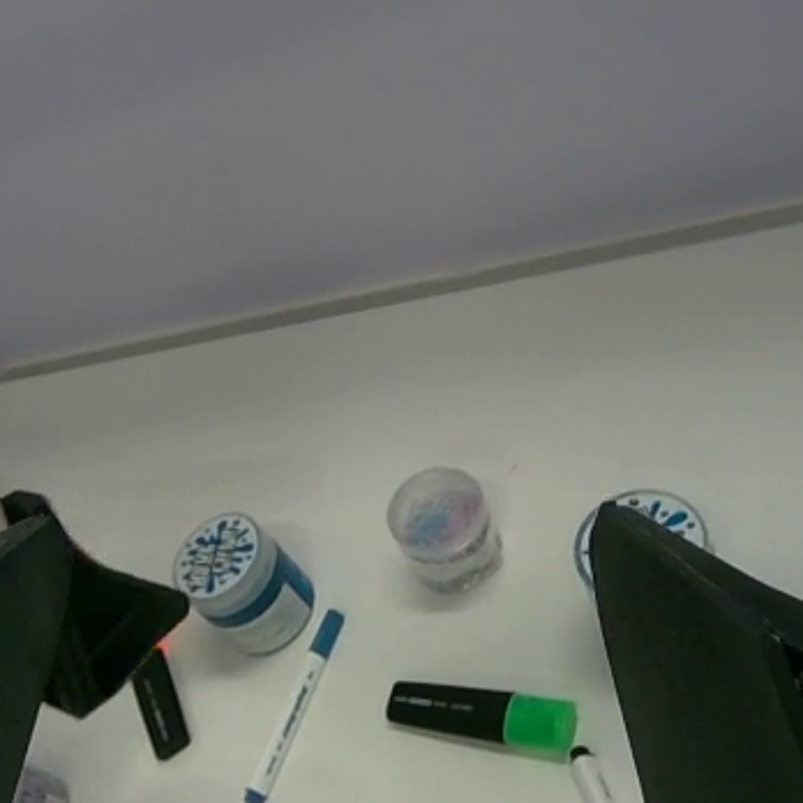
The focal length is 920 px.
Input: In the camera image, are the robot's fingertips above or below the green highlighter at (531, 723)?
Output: The robot's fingertips appear above the green highlighter at (531, 723) in the camera image.
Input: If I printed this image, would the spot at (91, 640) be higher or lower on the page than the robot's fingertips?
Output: The spot at (91, 640) is lower in the image.
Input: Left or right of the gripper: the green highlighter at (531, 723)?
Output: It's right for the green highlighter at (531, 723).
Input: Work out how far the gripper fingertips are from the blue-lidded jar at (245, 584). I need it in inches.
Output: The blue-lidded jar at (245, 584) is 15.8 in away.
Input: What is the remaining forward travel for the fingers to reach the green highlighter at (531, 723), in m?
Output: The green highlighter at (531, 723) is 0.092 m ahead.
